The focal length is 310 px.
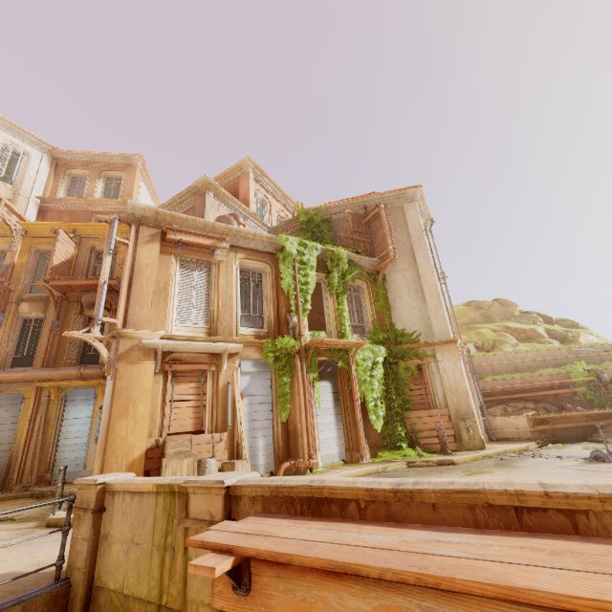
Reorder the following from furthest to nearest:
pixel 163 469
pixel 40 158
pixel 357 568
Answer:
pixel 40 158, pixel 163 469, pixel 357 568

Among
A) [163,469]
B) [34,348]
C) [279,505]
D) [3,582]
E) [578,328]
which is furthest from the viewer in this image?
[578,328]

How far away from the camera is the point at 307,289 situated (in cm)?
1302

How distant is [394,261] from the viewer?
15930 millimetres

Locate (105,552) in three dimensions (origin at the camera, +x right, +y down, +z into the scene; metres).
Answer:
(-2.56, 3.15, 3.91)

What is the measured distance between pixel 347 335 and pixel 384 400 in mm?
3218

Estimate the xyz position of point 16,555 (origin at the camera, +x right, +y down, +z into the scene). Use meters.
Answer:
(-4.90, 4.22, 5.18)

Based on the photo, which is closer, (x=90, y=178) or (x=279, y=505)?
(x=279, y=505)

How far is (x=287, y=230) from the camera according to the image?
1848 centimetres

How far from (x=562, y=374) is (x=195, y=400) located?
18.8 metres

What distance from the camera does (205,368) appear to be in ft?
33.0

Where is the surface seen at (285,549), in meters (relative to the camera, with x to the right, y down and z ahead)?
(-0.13, 1.52, 1.91)

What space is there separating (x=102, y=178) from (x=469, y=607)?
2712 cm

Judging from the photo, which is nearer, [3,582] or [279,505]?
[279,505]

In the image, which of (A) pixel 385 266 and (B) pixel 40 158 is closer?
(A) pixel 385 266

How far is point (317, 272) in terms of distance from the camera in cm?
1413

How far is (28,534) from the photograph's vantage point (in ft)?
21.1

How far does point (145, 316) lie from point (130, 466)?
4214 millimetres

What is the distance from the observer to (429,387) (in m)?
13.5

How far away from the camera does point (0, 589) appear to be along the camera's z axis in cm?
394

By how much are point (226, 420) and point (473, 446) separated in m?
9.54

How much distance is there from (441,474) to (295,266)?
8789mm

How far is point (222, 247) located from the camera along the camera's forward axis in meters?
11.7
